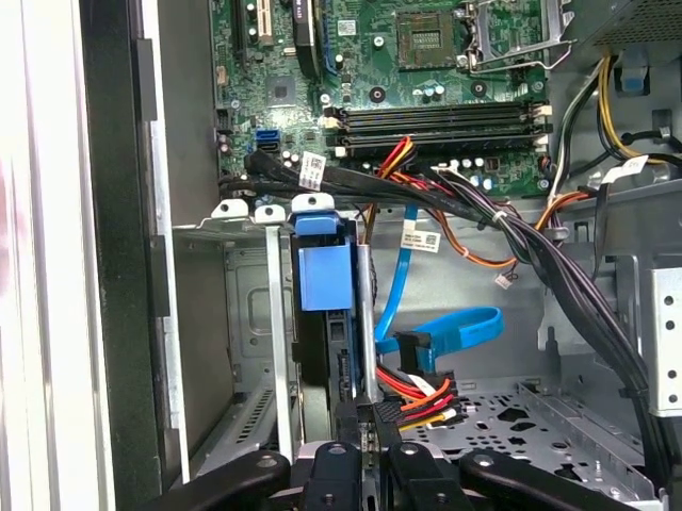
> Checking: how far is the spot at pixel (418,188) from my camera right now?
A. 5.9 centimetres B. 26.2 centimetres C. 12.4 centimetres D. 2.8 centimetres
B
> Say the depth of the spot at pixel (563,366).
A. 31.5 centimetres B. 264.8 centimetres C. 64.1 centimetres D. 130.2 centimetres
A
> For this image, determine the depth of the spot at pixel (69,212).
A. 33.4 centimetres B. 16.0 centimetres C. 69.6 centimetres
A
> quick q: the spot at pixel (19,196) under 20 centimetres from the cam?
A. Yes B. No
B
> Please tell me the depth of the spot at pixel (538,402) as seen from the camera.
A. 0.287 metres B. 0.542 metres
A
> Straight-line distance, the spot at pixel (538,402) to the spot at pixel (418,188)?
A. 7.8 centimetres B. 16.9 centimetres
B
